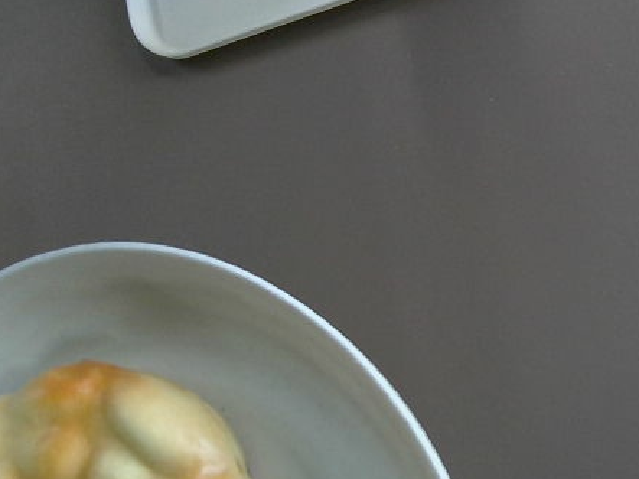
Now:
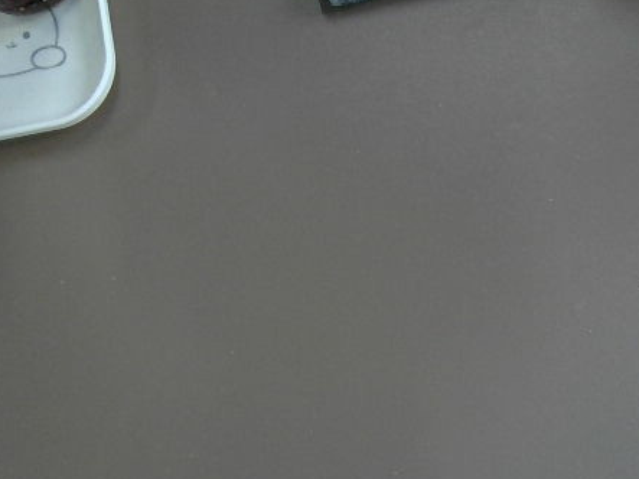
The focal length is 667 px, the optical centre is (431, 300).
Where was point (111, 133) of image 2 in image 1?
out of view
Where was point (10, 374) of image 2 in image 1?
[519, 156]
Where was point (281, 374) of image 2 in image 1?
out of view
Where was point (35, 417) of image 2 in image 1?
[544, 191]
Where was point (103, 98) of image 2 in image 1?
out of view
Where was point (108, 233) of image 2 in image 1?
[601, 22]
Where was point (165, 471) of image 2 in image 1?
out of view
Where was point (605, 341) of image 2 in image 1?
out of view
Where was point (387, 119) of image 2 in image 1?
out of view
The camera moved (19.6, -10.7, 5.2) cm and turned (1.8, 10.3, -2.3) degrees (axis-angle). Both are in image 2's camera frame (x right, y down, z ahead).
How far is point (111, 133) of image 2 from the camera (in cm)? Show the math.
In image 1: out of view, so can't triangulate
Estimated depth ≈ 34.2 cm
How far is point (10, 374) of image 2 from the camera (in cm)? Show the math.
In image 1: (519, 156)
Lens distortion: small
With the camera's turn undone = (519, 156) rotated by (-1.8, -10.3, 2.3) degrees = (404, 180)
Shift in x = 404 - 10 = 394 px
Pixels from centre = 404 - 431 = -27 px
Depth = (focal length · move right - pixels from centre · move ahead) / shift = (667 · 19.6 - (-27) · 5.2) / 394 = (13073.2 - (-140.4)) / 394 = 13213.6 / 394 = 33.5 cm
